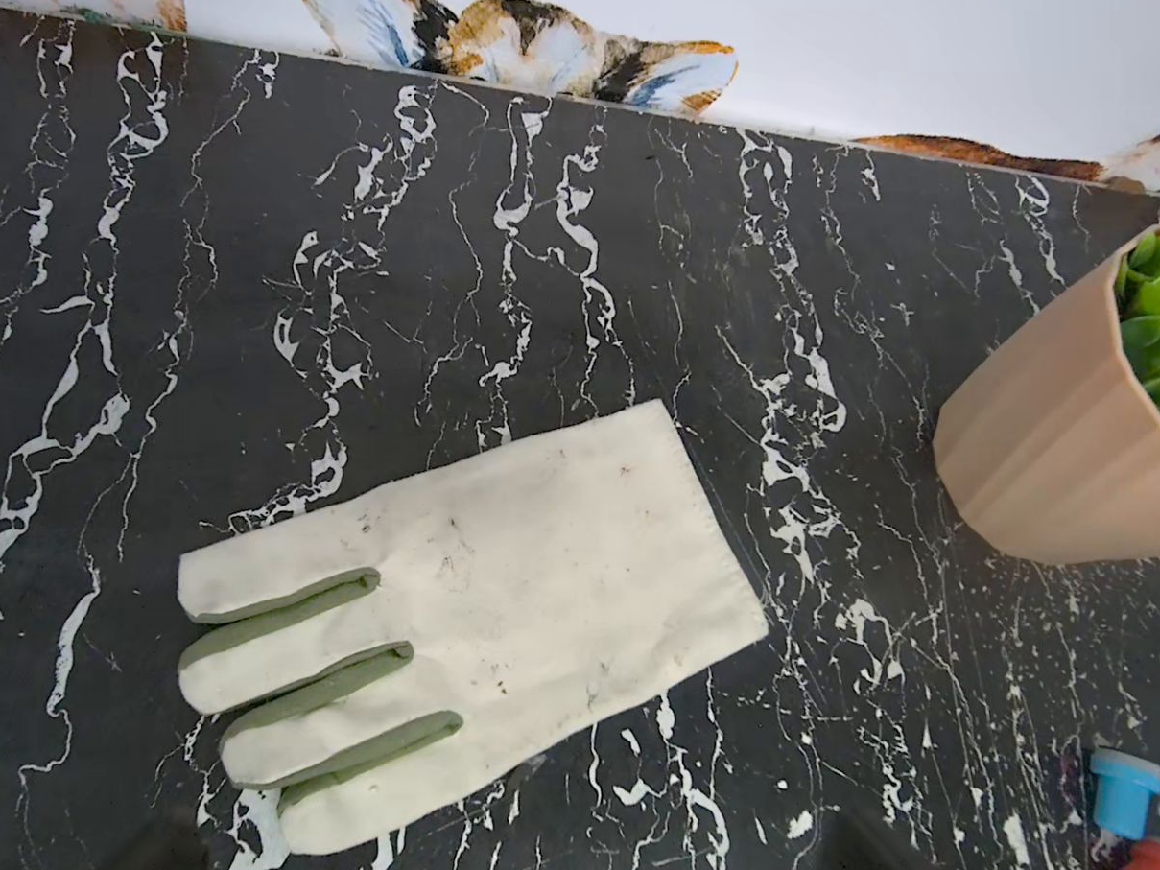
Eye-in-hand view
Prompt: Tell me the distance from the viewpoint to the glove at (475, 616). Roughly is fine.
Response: The glove at (475, 616) lies at roughly 30 cm from the camera.

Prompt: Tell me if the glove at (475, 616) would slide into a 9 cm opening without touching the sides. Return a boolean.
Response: False

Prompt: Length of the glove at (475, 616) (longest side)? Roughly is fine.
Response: Measured end to end, the glove at (475, 616) is approximately 24 cm.

